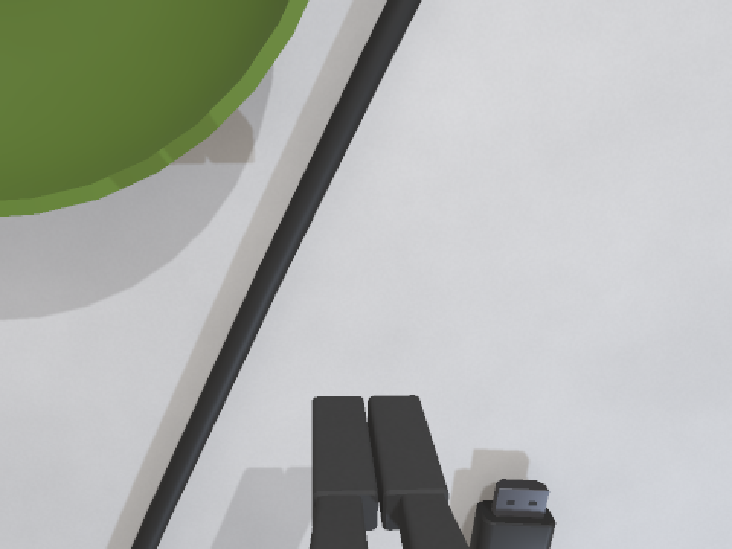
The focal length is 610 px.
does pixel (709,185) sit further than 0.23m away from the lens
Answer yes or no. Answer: no
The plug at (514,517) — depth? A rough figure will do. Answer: About 0.17m from the camera.
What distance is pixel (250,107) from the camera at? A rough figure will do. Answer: Estimated at 0.14m.
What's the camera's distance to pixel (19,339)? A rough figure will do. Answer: The depth is 0.15m.
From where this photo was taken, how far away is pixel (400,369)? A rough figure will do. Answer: Roughly 0.16m from the viewpoint.
